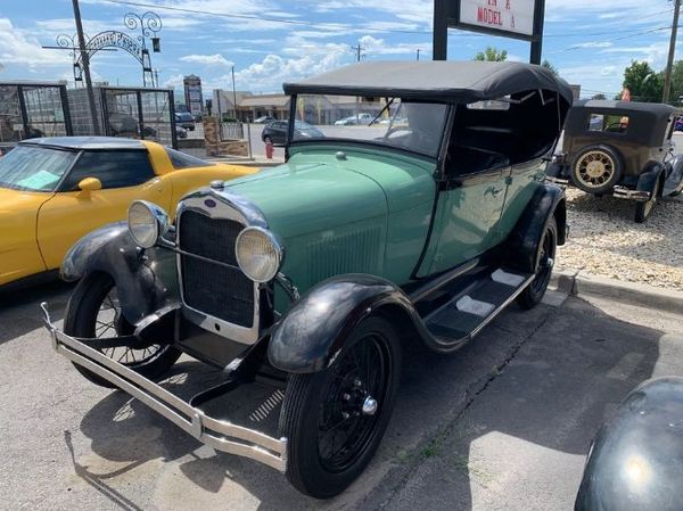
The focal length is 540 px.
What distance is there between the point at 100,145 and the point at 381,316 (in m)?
4.03

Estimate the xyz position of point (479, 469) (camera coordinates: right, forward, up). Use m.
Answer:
(0.70, 2.72, -1.08)

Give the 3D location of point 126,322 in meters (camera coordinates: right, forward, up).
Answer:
(-1.29, 3.25, -0.40)

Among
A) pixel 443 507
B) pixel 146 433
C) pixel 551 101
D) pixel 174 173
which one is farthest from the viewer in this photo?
pixel 174 173

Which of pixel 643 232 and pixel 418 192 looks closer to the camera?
pixel 418 192

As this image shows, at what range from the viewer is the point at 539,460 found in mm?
2799

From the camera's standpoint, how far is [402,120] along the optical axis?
11.6ft

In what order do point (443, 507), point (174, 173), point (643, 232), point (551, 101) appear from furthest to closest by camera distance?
1. point (643, 232)
2. point (174, 173)
3. point (551, 101)
4. point (443, 507)

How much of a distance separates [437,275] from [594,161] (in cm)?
565

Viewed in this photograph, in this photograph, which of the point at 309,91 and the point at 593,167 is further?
the point at 593,167

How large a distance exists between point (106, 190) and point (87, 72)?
9832 millimetres

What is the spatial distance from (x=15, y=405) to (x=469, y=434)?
2.68 meters

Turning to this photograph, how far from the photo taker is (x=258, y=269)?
2467mm

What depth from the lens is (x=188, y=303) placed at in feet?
9.82

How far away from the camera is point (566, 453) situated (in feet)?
9.35

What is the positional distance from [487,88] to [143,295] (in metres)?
2.40

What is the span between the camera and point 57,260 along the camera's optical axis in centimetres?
482

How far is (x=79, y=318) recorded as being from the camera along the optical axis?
3072mm

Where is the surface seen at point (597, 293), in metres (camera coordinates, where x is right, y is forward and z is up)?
(2.43, 5.12, -0.36)

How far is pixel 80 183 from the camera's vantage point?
196 inches

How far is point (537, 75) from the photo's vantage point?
4.00 metres

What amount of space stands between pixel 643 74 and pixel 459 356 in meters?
53.5

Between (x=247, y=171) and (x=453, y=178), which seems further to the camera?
(x=247, y=171)
